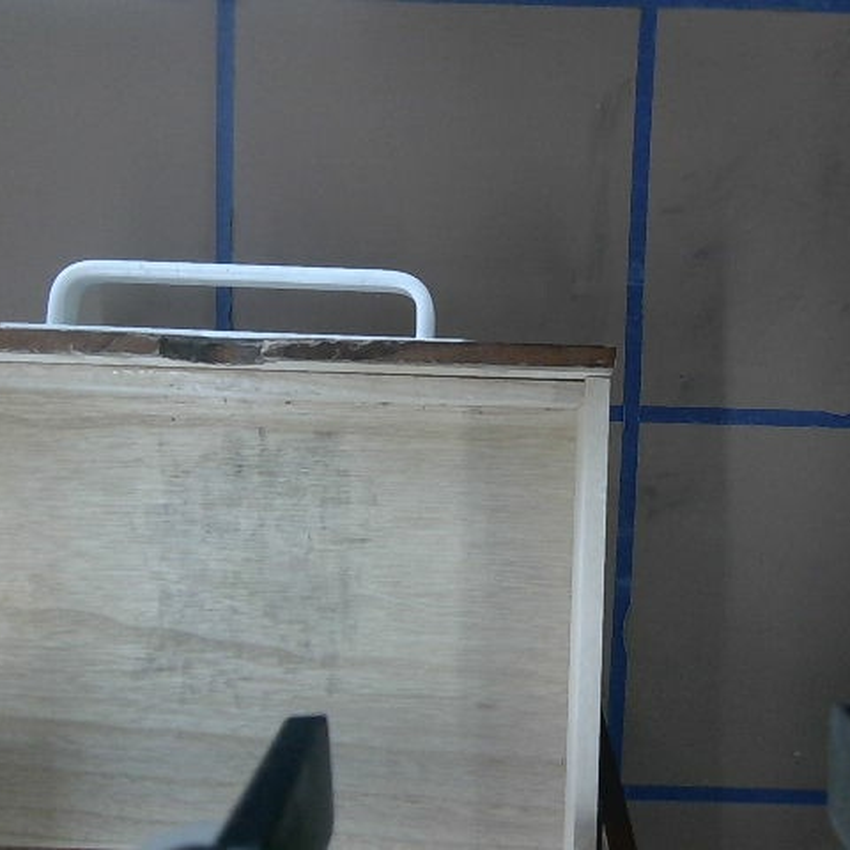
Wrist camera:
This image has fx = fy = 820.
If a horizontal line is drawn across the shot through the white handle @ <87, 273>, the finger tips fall below it.
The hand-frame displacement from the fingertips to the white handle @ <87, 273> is 0.193 m to the left, 0.105 m up and 0.197 m forward.
